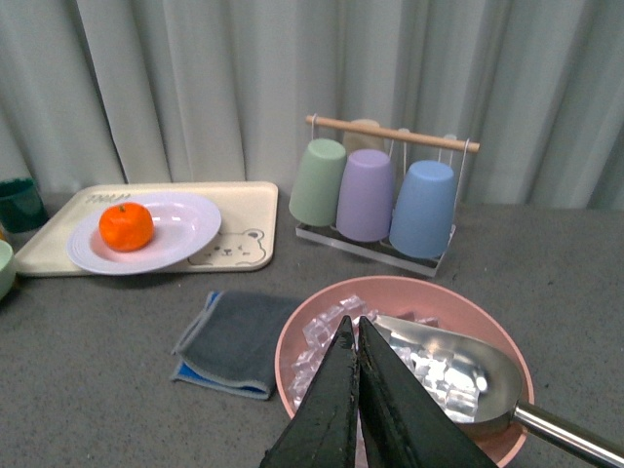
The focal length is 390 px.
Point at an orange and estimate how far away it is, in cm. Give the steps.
Position in the image: (127, 224)
Edges: (121, 203), (131, 249)
Span in the image = sqrt((131 - 121)^2 + (249 - 203)^2) = 47 px
Physical span ≈ 7.1 cm
Distance = focal length * physical span / span in the image = 390 * 7.1 / 47 = 58.9 cm
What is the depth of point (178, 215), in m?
0.67
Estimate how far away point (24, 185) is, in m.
0.66
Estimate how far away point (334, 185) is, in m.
0.53
